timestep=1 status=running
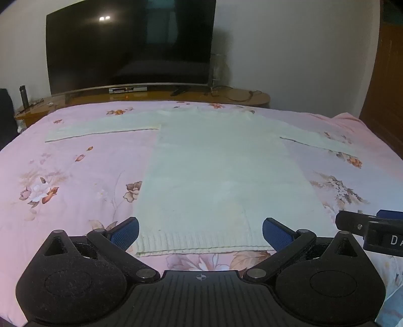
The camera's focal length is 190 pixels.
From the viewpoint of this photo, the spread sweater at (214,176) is 38.2 cm away.
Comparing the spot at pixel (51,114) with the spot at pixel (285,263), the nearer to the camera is the spot at pixel (285,263).
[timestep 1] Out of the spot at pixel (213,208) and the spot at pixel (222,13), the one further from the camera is the spot at pixel (222,13).
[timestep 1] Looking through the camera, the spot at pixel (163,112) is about 62.5 cm away.
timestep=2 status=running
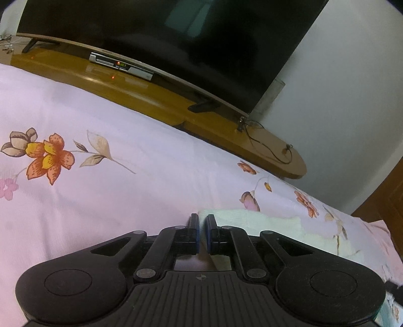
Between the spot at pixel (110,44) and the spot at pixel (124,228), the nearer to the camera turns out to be the spot at pixel (124,228).
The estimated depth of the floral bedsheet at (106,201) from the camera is 11.8 cm.
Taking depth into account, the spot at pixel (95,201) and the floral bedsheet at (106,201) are 0.8 cm apart.
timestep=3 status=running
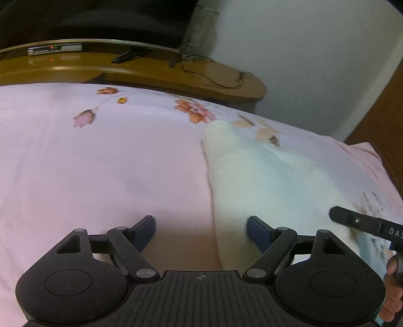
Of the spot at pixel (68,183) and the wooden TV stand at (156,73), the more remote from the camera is the wooden TV stand at (156,73).
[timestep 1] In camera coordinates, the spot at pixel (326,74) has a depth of 125.2 cm.
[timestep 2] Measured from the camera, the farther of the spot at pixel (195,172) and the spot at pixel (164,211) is the spot at pixel (195,172).
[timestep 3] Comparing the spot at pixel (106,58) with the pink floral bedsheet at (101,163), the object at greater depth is the spot at pixel (106,58).
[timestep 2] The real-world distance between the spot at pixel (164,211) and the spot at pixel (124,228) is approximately 3.6 cm.
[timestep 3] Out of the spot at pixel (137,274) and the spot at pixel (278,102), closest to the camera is the spot at pixel (137,274).
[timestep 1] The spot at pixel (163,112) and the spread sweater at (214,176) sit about 36.5 cm from each other.
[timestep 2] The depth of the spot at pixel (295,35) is 48.3 cm.
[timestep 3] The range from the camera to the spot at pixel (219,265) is 15.2 cm.
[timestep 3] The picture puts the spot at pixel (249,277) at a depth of 6.1 cm.
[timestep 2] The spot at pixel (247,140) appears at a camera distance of 67.4 cm.
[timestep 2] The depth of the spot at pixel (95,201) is 11.3 cm.
